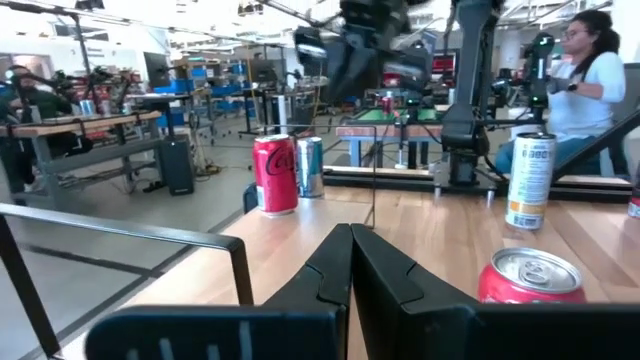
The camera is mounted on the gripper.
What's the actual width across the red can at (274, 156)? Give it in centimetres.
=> Approx. 6.5 cm
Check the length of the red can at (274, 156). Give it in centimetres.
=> Approx. 12.8 cm
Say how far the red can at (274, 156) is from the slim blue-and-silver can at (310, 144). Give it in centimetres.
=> Approx. 18.5 cm
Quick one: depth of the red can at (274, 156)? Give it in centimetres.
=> Approx. 49.9 cm
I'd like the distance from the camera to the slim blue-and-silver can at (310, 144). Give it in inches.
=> Approx. 26.5 in
